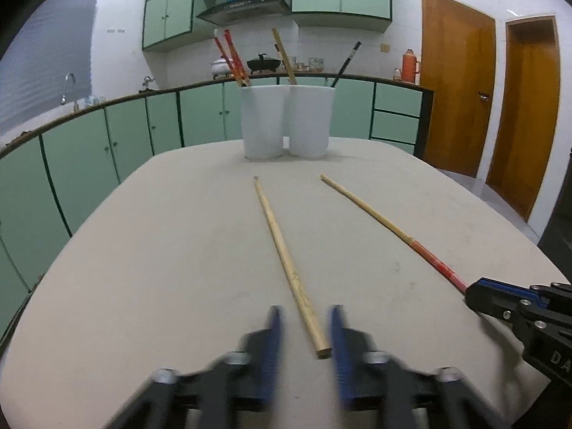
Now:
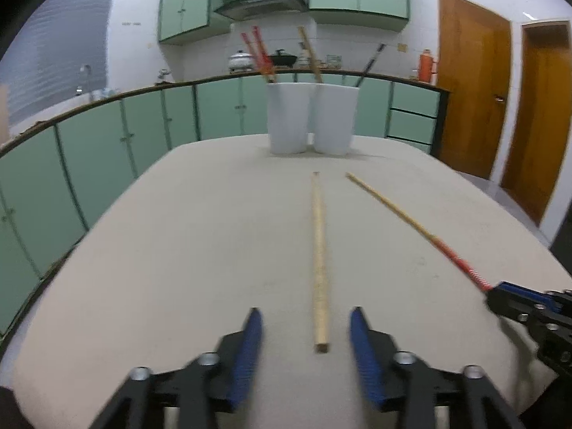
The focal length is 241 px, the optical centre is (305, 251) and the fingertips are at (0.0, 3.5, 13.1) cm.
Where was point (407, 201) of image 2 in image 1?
[384, 202]
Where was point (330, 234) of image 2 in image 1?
[306, 239]
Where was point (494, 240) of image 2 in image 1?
[477, 238]
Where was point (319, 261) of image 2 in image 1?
[290, 267]
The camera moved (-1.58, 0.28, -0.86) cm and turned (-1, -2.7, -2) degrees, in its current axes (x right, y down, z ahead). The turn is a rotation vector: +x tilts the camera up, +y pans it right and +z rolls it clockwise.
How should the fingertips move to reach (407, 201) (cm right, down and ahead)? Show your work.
Match in image 1: (384, 202)
Lens distortion: small
With the camera's turn undone = (384, 202) rotated by (1, 2.7, 2) degrees = (399, 200)
Parallax in x = 399 - 407 = -8 px, too small to triangulate
Depth by eye ~ 25.7 cm
Right of the camera ~ 11.8 cm
Down from the camera ~ -5.8 cm
From the fingertips = (right, down, depth) - fingertips = (11.8, -5.8, 25.7) - (0.0, 3.5, 13.1) = (11.8, -9.3, 12.6) cm
Would the fingertips close on that exact spot? no
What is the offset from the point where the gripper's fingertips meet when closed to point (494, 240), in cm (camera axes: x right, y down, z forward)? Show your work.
Match in image 1: (477, 238)
Lens distortion: too large to triangulate
Depth by eye ~ 20.5 cm
Right of the camera ~ 21.0 cm
Down from the camera ~ -1.2 cm
From the fingertips = (right, down, depth) - fingertips = (21.0, -1.2, 20.5) - (0.0, 3.5, 13.1) = (21.0, -4.7, 7.4) cm
Would the fingertips close on that exact spot? no
